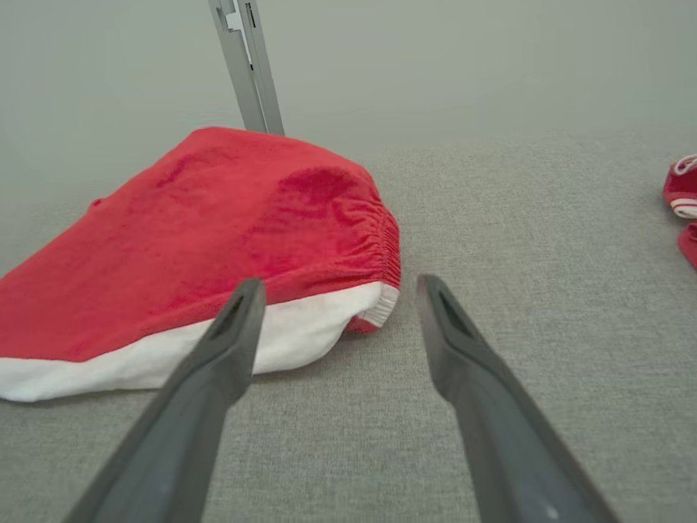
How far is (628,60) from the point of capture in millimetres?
601

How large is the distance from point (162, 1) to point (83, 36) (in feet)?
0.55

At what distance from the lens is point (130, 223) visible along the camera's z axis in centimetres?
22.7

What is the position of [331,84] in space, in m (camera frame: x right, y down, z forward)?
(-0.030, -0.306, 0.658)

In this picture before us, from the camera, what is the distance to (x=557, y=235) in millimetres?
250

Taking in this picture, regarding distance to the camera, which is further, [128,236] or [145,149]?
[145,149]

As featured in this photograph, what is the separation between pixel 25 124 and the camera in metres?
0.73

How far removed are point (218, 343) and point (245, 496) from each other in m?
0.11

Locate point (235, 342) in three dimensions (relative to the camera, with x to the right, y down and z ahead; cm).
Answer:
(-2.4, 1.7, 8.1)

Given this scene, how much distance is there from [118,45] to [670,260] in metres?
0.80

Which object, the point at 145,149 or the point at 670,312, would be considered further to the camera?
the point at 145,149

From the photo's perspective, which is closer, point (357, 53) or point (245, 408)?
point (245, 408)

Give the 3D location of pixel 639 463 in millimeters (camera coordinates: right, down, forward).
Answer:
(111, 77, 150)

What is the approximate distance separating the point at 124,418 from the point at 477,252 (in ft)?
0.71

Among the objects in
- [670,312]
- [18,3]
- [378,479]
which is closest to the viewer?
[378,479]

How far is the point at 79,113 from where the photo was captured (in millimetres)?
711

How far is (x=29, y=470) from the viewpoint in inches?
6.69

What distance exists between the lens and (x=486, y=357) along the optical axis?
0.08 meters

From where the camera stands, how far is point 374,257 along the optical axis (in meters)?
0.19

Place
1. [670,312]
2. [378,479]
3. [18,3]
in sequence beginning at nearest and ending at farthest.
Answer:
[378,479], [670,312], [18,3]

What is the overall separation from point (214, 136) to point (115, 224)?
0.08 metres

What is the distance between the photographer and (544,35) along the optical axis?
591mm

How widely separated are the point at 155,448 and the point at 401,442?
12.7 centimetres
